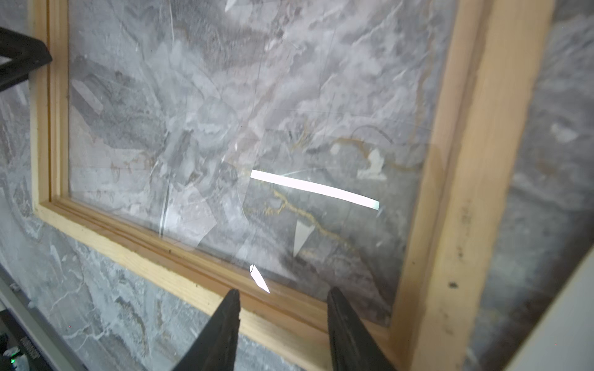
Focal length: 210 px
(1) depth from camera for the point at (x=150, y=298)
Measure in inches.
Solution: It's roughly 6.6 inches from the lens.
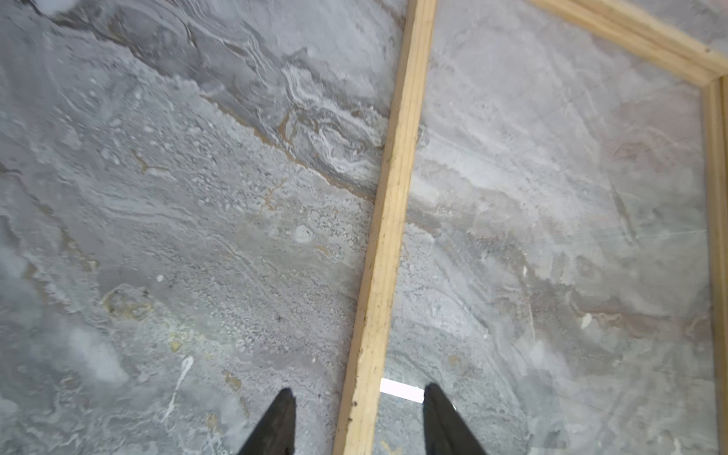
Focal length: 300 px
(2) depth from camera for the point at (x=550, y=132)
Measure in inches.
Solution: It's roughly 9.6 inches from the lens.
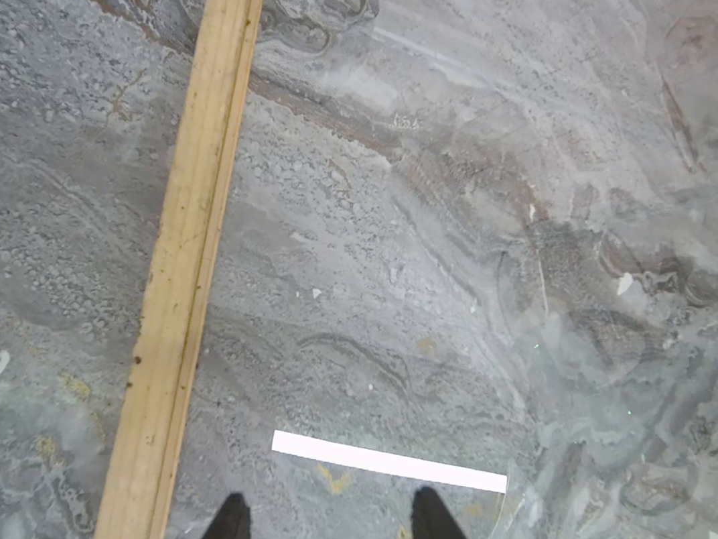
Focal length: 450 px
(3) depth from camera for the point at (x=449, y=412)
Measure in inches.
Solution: It's roughly 7.7 inches from the lens.
